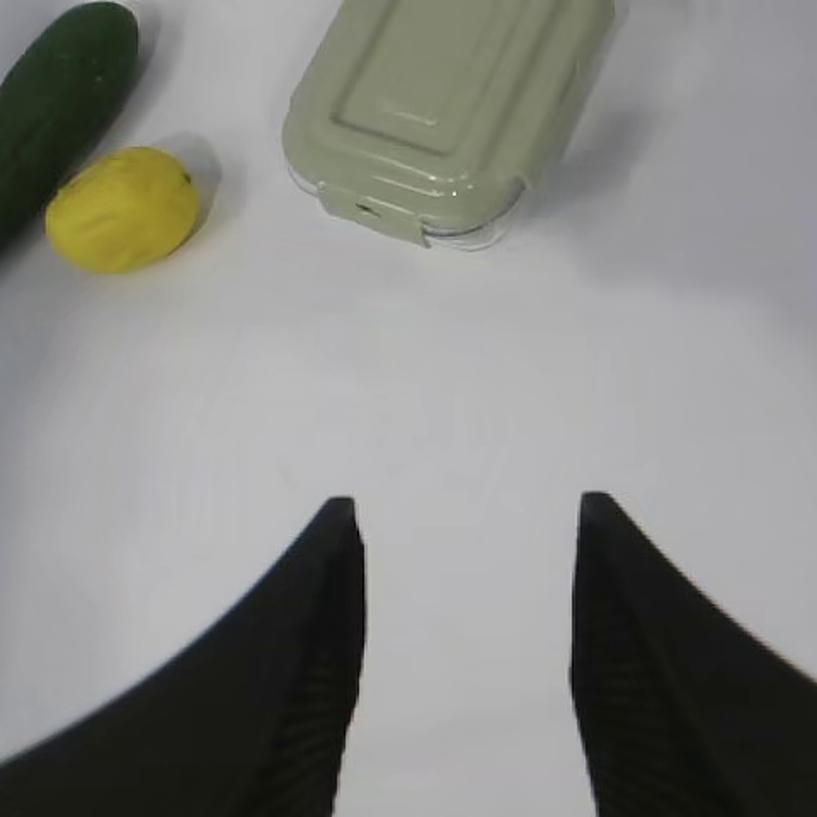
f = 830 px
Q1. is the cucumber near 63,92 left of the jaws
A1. yes

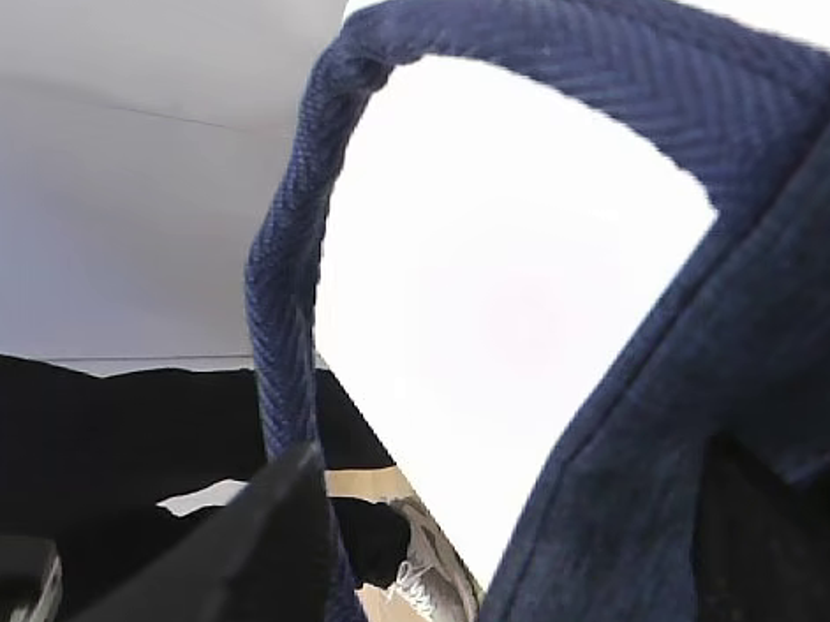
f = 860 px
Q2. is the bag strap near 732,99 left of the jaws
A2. no

